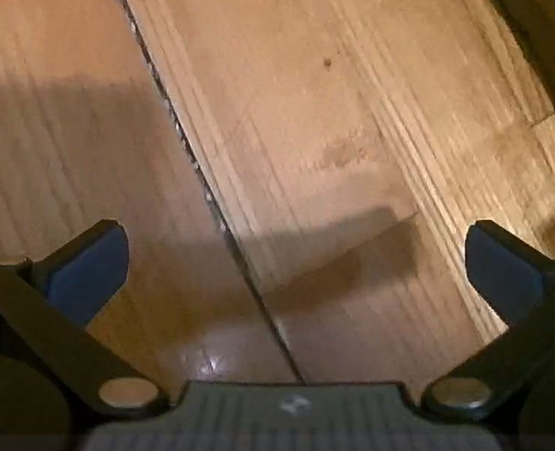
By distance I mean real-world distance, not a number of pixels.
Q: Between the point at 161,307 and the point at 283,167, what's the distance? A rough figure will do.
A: 6cm
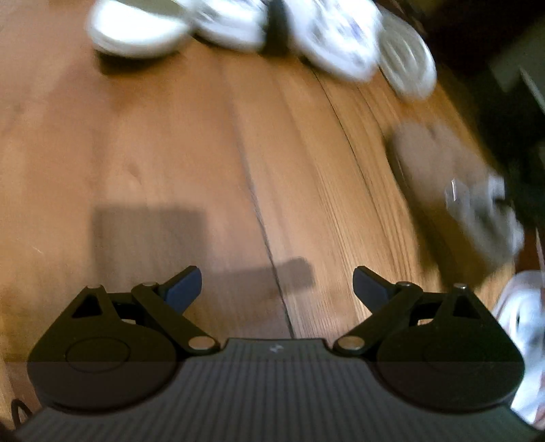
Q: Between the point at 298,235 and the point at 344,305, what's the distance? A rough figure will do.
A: 8cm
